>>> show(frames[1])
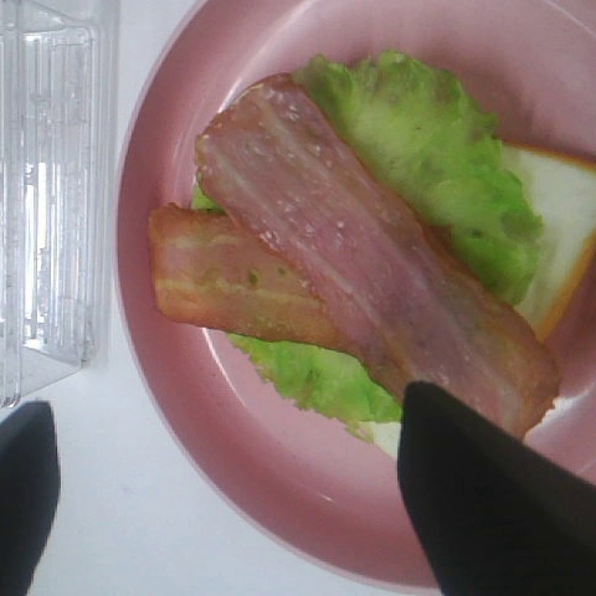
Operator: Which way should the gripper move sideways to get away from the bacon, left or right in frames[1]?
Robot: Left
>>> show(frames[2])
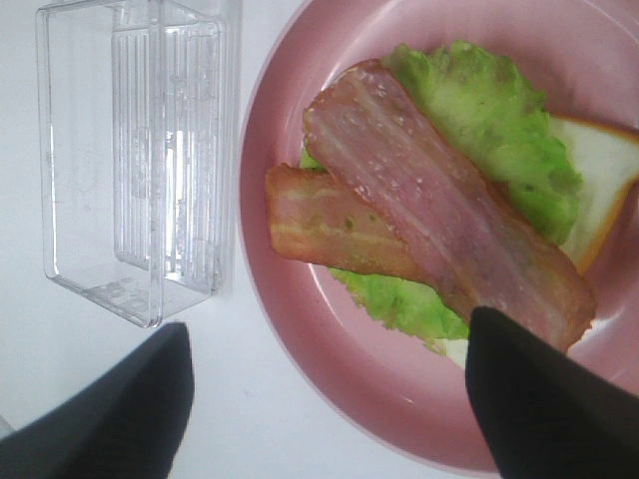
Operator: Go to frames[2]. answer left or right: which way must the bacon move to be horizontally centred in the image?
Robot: Left
